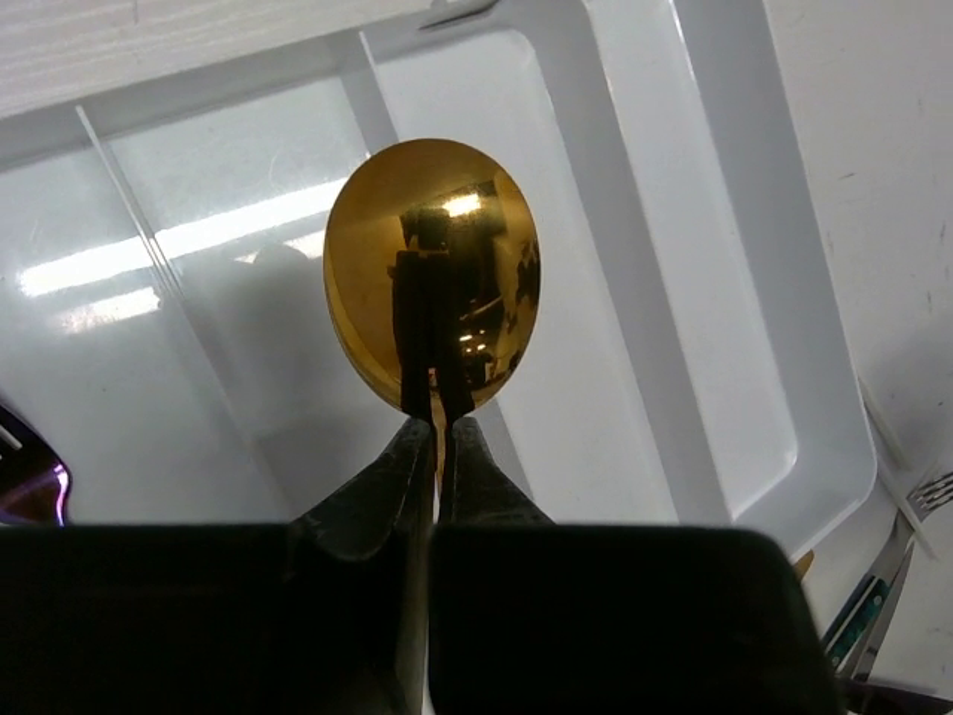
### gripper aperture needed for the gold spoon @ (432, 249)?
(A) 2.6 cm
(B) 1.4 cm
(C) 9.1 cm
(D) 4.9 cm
D

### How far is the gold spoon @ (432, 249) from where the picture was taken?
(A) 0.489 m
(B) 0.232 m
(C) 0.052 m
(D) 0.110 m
D

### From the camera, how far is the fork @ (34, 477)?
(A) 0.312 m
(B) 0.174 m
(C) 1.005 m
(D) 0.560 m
B

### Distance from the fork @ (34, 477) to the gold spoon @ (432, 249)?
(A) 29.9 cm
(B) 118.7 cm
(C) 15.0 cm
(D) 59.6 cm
C

